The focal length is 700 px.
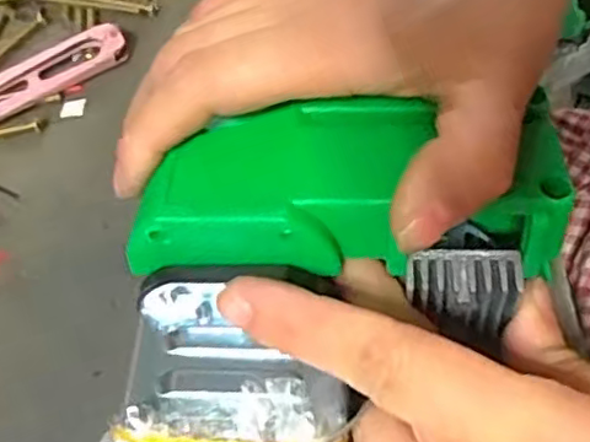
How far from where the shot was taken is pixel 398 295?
0.624 ft

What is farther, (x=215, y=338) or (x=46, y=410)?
(x=46, y=410)

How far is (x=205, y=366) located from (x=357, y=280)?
4.7 centimetres

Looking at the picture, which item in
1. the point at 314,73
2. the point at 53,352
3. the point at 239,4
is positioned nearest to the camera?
the point at 314,73

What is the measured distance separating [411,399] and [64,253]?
145 millimetres

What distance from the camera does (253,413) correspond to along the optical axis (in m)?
0.186

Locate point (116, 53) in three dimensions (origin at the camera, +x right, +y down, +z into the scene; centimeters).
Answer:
(-7.4, -7.0, 28.6)

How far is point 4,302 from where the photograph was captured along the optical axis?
242 mm

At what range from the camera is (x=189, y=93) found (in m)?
0.180

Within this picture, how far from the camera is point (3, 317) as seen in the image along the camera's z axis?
0.788 ft

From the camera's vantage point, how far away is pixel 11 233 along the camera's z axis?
25.6cm

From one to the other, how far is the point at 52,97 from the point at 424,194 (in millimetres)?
185

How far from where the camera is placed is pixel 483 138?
0.528 feet

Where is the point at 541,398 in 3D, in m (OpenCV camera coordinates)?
(0.051, 0.036, 0.148)

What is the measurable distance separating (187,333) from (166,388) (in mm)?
15

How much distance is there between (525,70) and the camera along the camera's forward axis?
172 mm

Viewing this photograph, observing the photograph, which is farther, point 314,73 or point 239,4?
point 239,4

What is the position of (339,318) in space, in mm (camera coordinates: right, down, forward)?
(10, 21, 160)

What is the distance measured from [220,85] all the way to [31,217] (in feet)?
0.380

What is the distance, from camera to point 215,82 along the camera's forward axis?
0.587 feet

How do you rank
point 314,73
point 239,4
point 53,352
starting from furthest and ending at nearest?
point 53,352, point 239,4, point 314,73

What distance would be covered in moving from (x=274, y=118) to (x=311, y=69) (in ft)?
0.061
